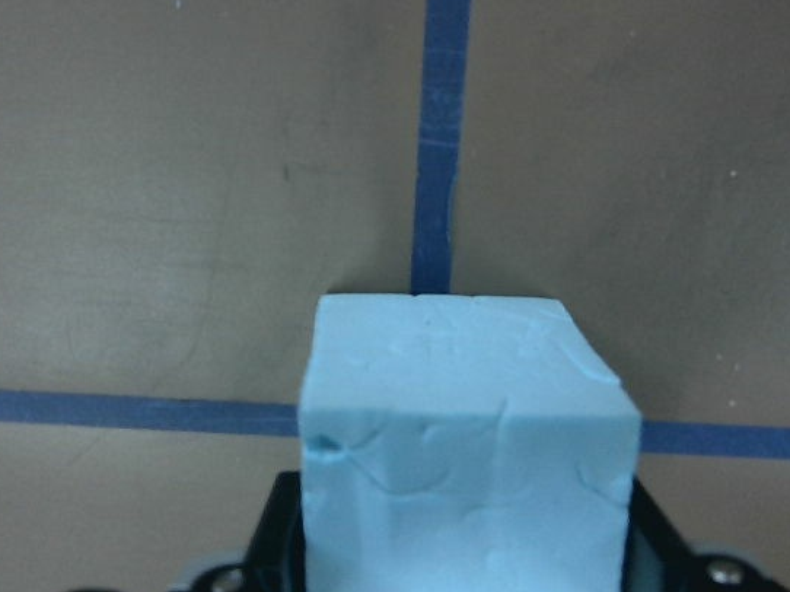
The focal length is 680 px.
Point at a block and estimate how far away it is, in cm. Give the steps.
Location: (468, 432)
Endpoints: (302, 450), (637, 450)
Size in pixels = 637 − 302 = 335 px
Real size ≈ 5.8 cm
Depth = focal length × real size / size in pixels = 680 × 5.8 / 335 = 11.8 cm
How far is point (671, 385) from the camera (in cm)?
18.0
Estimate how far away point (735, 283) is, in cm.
17.2
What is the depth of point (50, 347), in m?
0.178
